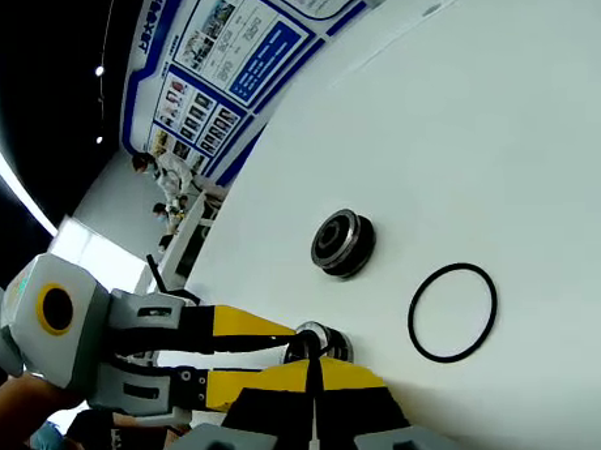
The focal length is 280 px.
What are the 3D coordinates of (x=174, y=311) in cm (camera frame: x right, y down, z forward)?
(-7.7, 5.1, 14.9)

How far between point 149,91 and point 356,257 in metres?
3.622

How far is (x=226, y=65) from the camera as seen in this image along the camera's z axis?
2.308 meters

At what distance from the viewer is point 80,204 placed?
133.54 inches

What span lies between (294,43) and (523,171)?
2429mm

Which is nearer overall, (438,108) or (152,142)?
(438,108)

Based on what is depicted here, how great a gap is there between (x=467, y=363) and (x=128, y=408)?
16.5 cm

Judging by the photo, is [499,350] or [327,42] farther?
[327,42]

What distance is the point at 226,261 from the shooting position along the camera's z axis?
16.70 inches

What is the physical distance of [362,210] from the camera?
194 mm

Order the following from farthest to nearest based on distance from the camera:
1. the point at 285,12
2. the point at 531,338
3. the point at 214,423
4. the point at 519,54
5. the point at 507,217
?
1. the point at 285,12
2. the point at 214,423
3. the point at 519,54
4. the point at 507,217
5. the point at 531,338

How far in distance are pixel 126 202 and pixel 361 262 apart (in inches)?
184.57

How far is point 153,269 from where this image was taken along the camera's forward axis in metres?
0.422

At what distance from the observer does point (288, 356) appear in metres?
0.143

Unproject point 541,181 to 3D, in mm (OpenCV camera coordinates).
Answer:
(106, -20, 87)

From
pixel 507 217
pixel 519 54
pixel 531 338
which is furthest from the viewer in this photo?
pixel 519 54

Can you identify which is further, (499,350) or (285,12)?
(285,12)

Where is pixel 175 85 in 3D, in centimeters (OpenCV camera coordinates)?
(-143.0, -158.2, 261.9)

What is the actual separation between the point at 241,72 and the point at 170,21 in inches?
37.22

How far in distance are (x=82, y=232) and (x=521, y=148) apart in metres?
4.765

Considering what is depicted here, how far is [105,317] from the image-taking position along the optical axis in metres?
0.140

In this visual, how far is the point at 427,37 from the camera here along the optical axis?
0.260 metres

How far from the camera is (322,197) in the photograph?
0.855 ft
